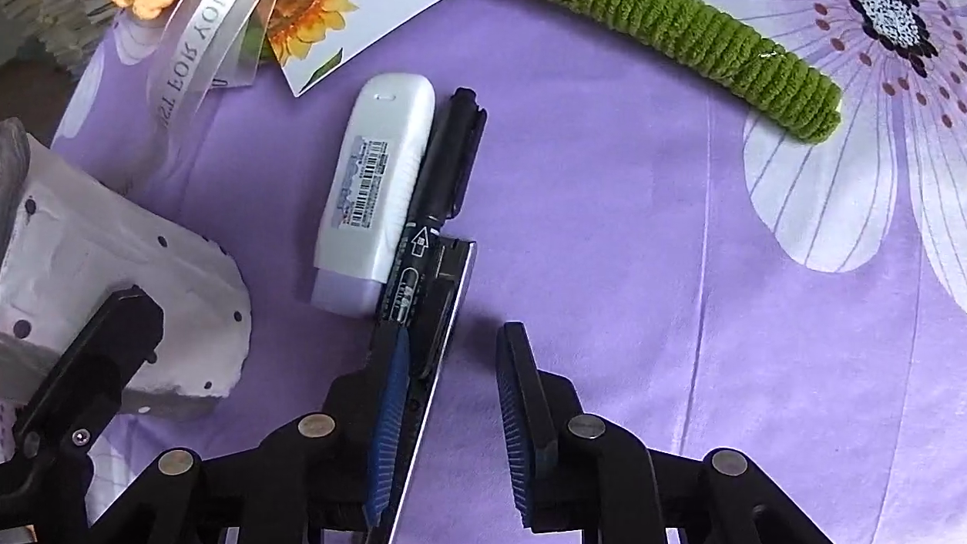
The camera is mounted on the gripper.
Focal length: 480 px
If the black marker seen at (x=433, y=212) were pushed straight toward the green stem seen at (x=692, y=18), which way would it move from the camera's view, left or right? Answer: right
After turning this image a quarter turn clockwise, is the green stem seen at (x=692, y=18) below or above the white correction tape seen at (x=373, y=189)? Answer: below
